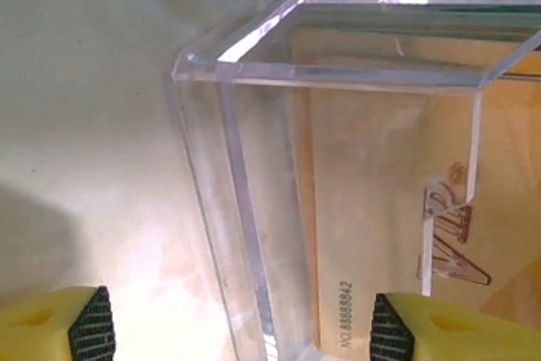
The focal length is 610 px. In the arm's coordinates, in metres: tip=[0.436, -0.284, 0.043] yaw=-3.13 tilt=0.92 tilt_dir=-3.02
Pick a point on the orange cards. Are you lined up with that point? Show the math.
Orange cards: pixel (478, 185)
Where the gripper would land if it went straight down: (132, 260)
Gap right in the picture ≈ 0.044 m
Gap up in the picture ≈ 0.010 m
Picture right, in the arm's axes = (cos(yaw), sin(yaw)) = (cos(-3.13), sin(-3.13)) = (-1.000, -0.012)
Picture up, in the arm's axes = (-sin(yaw), cos(yaw)) = (0.012, -1.000)
Move = gap right · picture right + gap up · picture up = 0.044 · (-1.000, -0.012) + 0.010 · (0.012, -1.000) = (-0.044, -0.011) m
Target = tip + move = (0.436, -0.284) + (-0.044, -0.011) = (0.392, -0.295) m
Distance to move = √((-0.044)² + (-0.011)²) = 0.045 m
Lined up (within 0.02 m)? 0.045 ≥ 0.02, so no
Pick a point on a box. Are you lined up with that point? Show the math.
Box: pixel (233, 185)
Where the gripper would land if it went straight down: (132, 260)
Gap right in the picture ≈ 0.027 m
Gap up in the picture ≈ 0.004 m
Picture right, in the arm's axes = (cos(yaw), sin(yaw)) = (cos(-3.13), sin(-3.13)) = (-1.000, -0.012)
Picture up, in the arm's axes = (-sin(yaw), cos(yaw)) = (0.012, -1.000)
Move = gap right · picture right + gap up · picture up = 0.027 · (-1.000, -0.012) + 0.004 · (0.012, -1.000) = (-0.027, -0.004) m
Target = tip + move = (0.436, -0.284) + (-0.027, -0.004) = (0.409, -0.288) m
Distance to move = √((-0.027)² + (-0.004)²) = 0.027 m
Lined up (within 0.02 m)? 0.027 ≥ 0.02, so no
